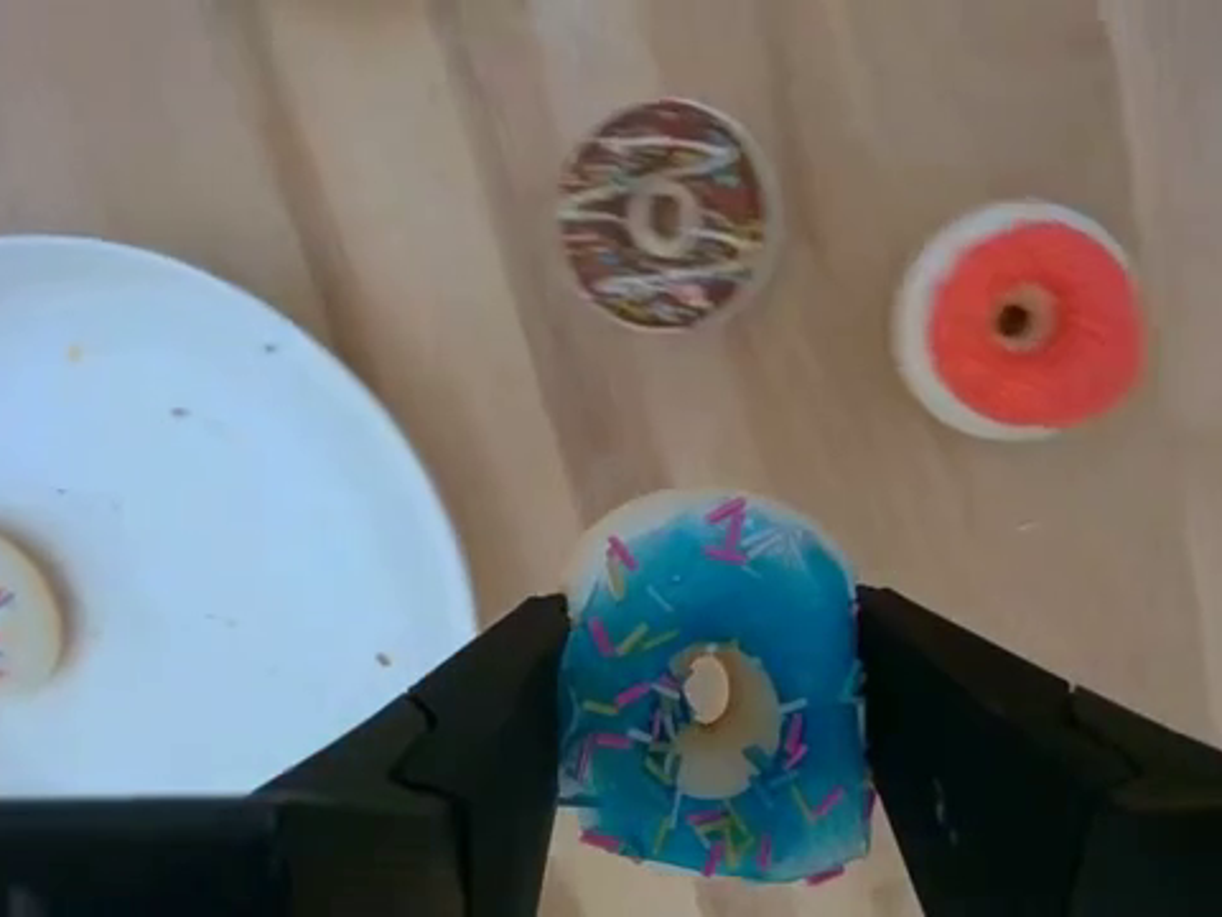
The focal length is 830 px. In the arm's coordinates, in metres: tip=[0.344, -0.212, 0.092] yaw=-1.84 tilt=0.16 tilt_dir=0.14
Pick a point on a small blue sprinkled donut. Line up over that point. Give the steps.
Small blue sprinkled donut: pixel (701, 599)
Going straight down, the gripper lands at: (701, 611)
Gap right in the picture ≈ -0.001 m
Gap up in the picture ≈ 0.007 m
Picture right, in the arm's axes = (cos(yaw), sin(yaw)) = (cos(-1.84), sin(-1.84)) = (-0.266, -0.964)
Picture up, in the arm's axes = (-sin(yaw), cos(yaw)) = (0.964, -0.266)
Move = gap right × picture right + gap up × picture up = -0.001 × (-0.266, -0.964) + 0.007 × (0.964, -0.266) = (0.007, -0.001) m
Target = tip + move = (0.344, -0.212) + (0.007, -0.001) = (0.351, -0.213) m
Length of the move = √(0.007² + (-0.001)²) = 0.007 m
Lined up before moving (within 0.02 m)? 0.007 < 0.02, so yes
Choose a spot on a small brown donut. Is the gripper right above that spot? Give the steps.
Small brown donut: pixel (665, 210)
Going straight down, the gripper lands at: (701, 611)
Gap right in the picture ≈ -0.007 m
Gap up in the picture ≈ 0.058 m
Picture right, in the arm's axes = (cos(yaw), sin(yaw)) = (cos(-1.84), sin(-1.84)) = (-0.266, -0.964)
Picture up, in the arm's axes = (-sin(yaw), cos(yaw)) = (0.964, -0.266)
Move = gap right × picture right + gap up × picture up = -0.007 × (-0.266, -0.964) + 0.058 × (0.964, -0.266) = (0.058, -0.009) m
Target = tip + move = (0.344, -0.212) + (0.058, -0.009) = (0.402, -0.221) m
Length of the move = √(0.058² + (-0.009)²) = 0.059 m
Lined up (within 0.02 m)? 0.059 ≥ 0.02, so no
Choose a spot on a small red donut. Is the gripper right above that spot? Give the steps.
Small red donut: pixel (1022, 322)
Going straight down, the gripper lands at: (701, 611)
Gap right in the picture ≈ 0.069 m
Gap up in the picture ≈ 0.036 m
Picture right, in the arm's axes = (cos(yaw), sin(yaw)) = (cos(-1.84), sin(-1.84)) = (-0.266, -0.964)
Picture up, in the arm's axes = (-sin(yaw), cos(yaw)) = (0.964, -0.266)
Move = gap right × picture right + gap up × picture up = 0.069 × (-0.266, -0.964) + 0.036 × (0.964, -0.266) = (0.016, -0.076) m
Target = tip + move = (0.344, -0.212) + (0.016, -0.076) = (0.360, -0.288) m
Length of the move = √(0.016² + (-0.076)²) = 0.078 m
Lined up (within 0.02 m)? 0.078 ≥ 0.02, so no
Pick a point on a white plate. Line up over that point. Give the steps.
White plate: pixel (138, 485)
Going straight down, the gripper lands at: (701, 611)
Gap right in the picture ≈ -0.145 m
Gap up in the picture ≈ -0.008 m (measured in the arm's xy plane; from this camera angle, the point appears above the landing spot)
Picture right, in the arm's axes = (cos(yaw), sin(yaw)) = (cos(-1.84), sin(-1.84)) = (-0.266, -0.964)
Picture up, in the arm's axes = (-sin(yaw), cos(yaw)) = (0.964, -0.266)
Move = gap right × picture right + gap up × picture up = -0.145 × (-0.266, -0.964) + (-0.008) × (0.964, -0.266) = (0.031, 0.142) m
Target = tip + move = (0.344, -0.212) + (0.031, 0.142) = (0.375, -0.070) m
Length of the move = √(0.031² + 0.142²) = 0.145 m
Lined up before moving (within 0.02 m)? 0.145 ≥ 0.02, so no
